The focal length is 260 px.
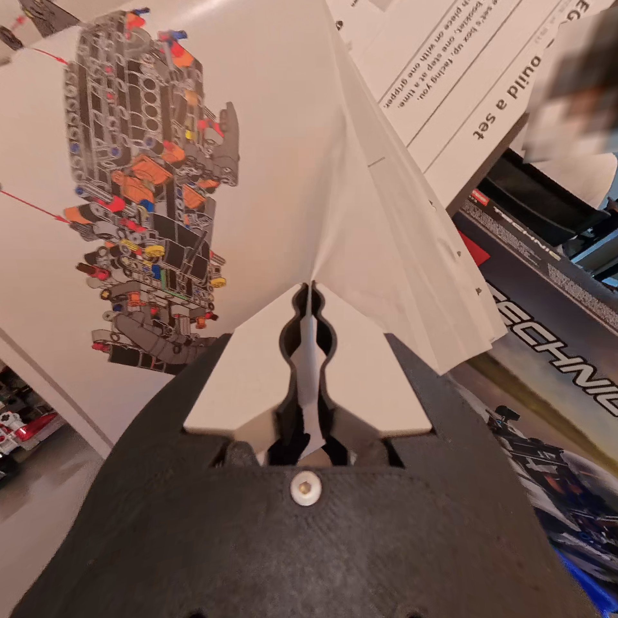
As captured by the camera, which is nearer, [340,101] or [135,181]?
[135,181]

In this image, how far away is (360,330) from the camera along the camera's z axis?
97 millimetres

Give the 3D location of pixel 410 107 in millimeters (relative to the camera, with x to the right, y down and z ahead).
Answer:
(60, -119, 153)

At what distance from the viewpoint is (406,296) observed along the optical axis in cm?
15.7

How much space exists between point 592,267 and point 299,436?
1150mm

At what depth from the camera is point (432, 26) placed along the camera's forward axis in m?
0.150

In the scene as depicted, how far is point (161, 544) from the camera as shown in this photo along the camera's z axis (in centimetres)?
4.2

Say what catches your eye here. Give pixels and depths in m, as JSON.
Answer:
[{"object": "model", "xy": [147, 187], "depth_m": 0.121}, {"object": "single page", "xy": [287, 187], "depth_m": 0.139}, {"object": "dark set box", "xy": [548, 337], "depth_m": 0.162}]

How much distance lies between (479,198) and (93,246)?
23.7 cm

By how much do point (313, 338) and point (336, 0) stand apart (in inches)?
7.84

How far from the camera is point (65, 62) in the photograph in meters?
0.107

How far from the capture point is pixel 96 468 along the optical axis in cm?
22.4

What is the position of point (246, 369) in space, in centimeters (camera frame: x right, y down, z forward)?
(-1.9, 1.9, 8.0)

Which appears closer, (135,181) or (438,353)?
(135,181)

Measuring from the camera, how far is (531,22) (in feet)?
0.483

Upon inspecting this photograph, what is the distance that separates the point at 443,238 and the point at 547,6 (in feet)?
0.457

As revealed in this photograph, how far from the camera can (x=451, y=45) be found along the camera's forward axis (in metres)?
0.150

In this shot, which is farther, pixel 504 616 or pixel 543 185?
pixel 543 185
